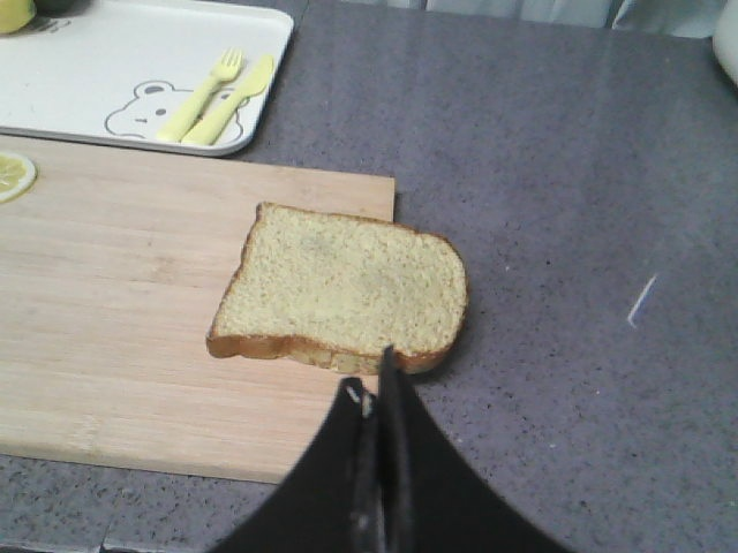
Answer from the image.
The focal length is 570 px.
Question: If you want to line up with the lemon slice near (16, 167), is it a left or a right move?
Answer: My answer: left.

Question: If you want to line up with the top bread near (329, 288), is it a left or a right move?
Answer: My answer: left.

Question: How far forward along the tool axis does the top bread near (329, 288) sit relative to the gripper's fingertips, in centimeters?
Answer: That'd be 21.3 cm.

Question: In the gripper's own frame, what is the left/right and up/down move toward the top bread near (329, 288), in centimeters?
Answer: Shift 2.6 cm left and 6.2 cm down.

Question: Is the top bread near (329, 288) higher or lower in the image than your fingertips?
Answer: In the image, the top bread near (329, 288) appears higher than the fingertips.

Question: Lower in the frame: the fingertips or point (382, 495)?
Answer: Point (382, 495) is lower in the frame.

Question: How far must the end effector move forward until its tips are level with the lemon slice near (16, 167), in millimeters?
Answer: 307 mm ahead.

